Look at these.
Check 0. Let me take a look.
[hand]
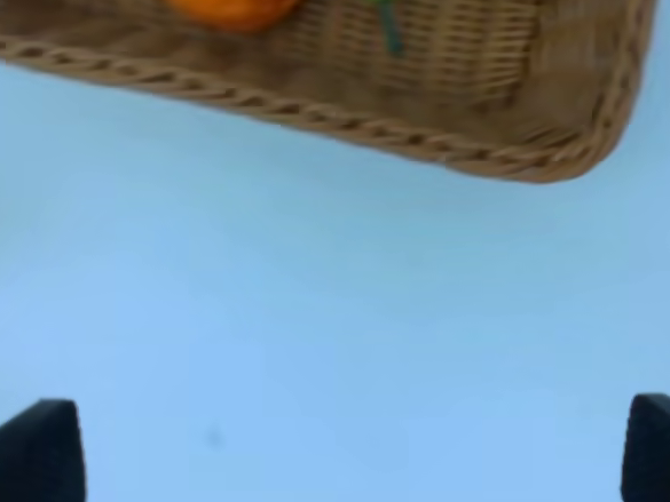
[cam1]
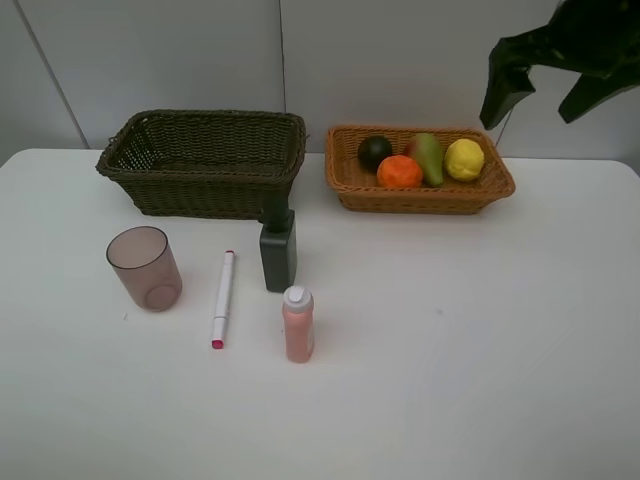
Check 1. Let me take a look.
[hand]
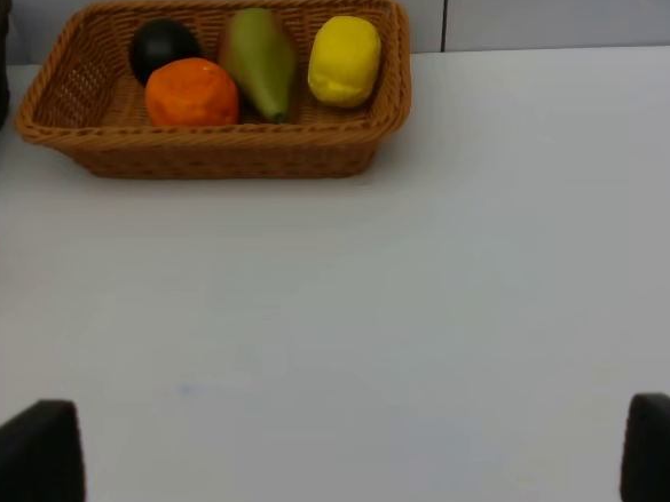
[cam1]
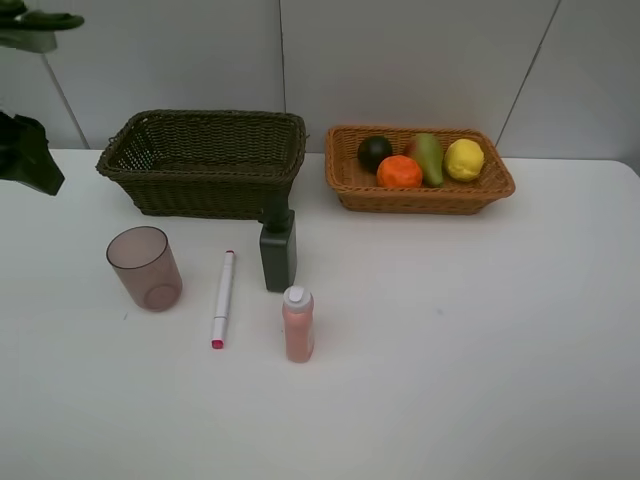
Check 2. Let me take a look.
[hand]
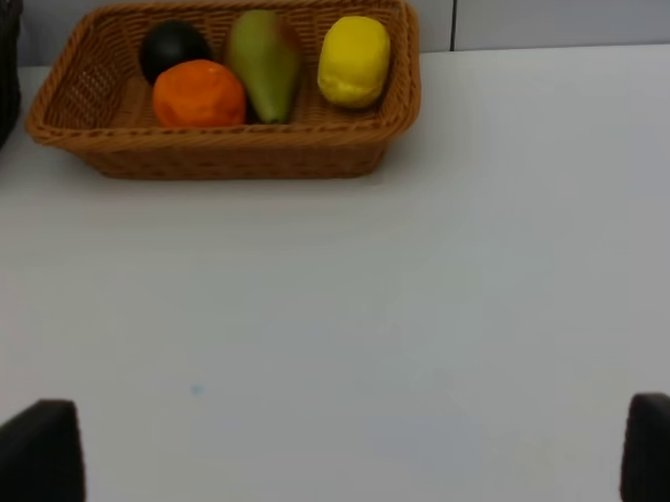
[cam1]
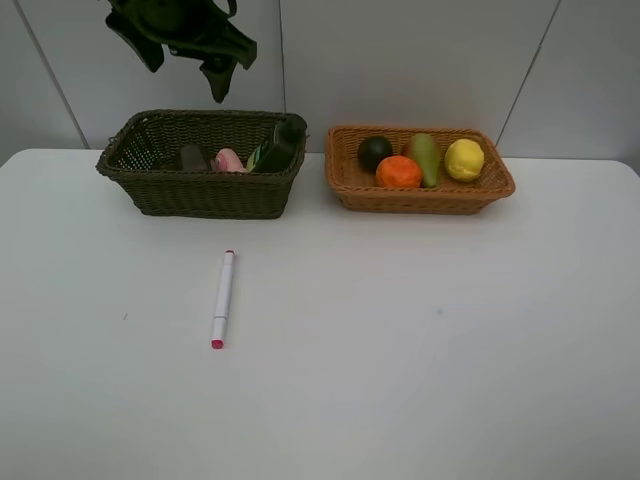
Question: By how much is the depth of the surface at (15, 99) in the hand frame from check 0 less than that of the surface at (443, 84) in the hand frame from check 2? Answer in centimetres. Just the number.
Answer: 28.7

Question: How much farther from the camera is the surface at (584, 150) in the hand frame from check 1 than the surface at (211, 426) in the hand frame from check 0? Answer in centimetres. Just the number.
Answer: 20.6

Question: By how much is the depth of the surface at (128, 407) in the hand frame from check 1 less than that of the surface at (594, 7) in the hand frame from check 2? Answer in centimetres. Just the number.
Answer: 20.0

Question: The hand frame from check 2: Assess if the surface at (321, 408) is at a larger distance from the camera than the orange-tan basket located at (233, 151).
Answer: nope

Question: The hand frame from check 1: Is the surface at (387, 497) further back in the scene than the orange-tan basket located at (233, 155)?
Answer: nope

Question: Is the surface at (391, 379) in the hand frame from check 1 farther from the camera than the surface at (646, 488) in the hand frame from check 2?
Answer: yep

